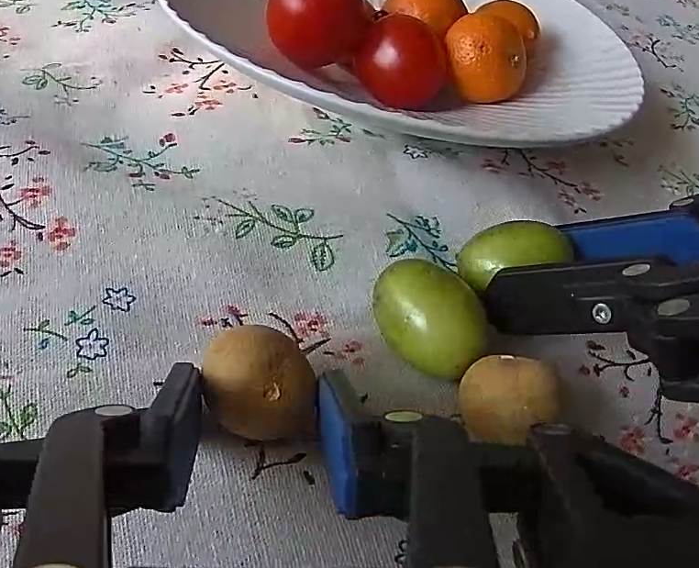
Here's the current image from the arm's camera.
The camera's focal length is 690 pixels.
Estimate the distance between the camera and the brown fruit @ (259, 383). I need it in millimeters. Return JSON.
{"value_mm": 143}

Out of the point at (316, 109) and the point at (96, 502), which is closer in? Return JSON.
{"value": "point at (96, 502)"}

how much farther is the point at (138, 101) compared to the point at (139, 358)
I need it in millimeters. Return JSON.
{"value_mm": 84}

